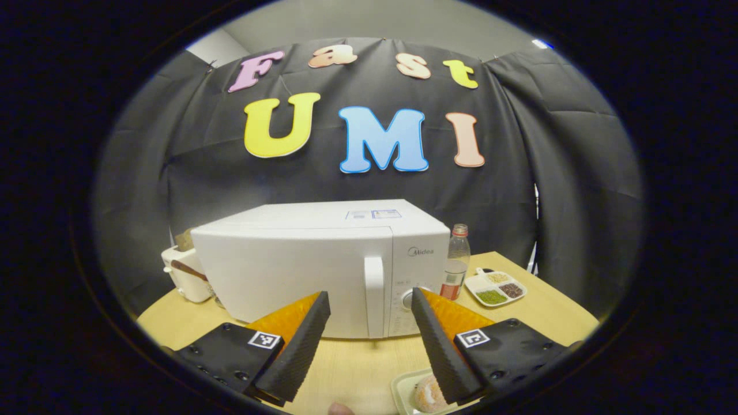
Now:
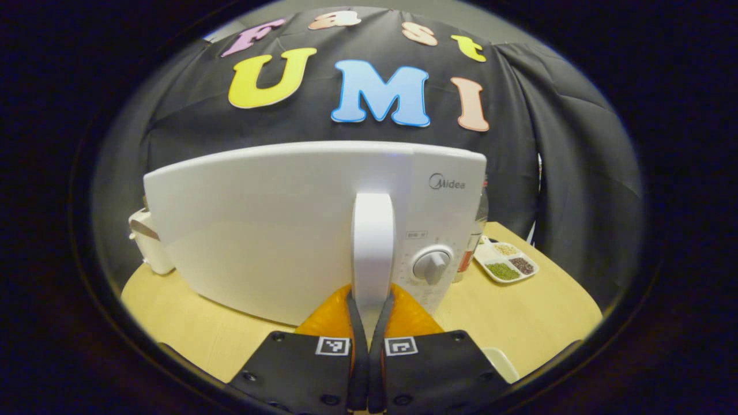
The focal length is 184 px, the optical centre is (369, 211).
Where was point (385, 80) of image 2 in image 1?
[385, 127]
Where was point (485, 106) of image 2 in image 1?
[480, 139]
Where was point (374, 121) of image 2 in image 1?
[378, 170]
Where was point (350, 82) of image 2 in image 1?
[354, 132]
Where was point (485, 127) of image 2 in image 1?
[481, 161]
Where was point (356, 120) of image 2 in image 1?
[362, 170]
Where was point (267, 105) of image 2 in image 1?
[283, 155]
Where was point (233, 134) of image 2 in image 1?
[253, 181]
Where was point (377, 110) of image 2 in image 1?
[380, 160]
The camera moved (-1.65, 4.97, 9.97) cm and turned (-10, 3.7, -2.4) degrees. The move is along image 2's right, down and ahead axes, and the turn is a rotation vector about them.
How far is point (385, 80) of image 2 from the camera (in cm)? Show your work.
Match in image 1: (385, 127)
Lens distortion: too large to triangulate
Depth ≈ 53.0 cm
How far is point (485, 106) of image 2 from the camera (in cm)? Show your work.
Match in image 1: (480, 139)
Lens distortion: too large to triangulate
Depth ≈ 59.8 cm
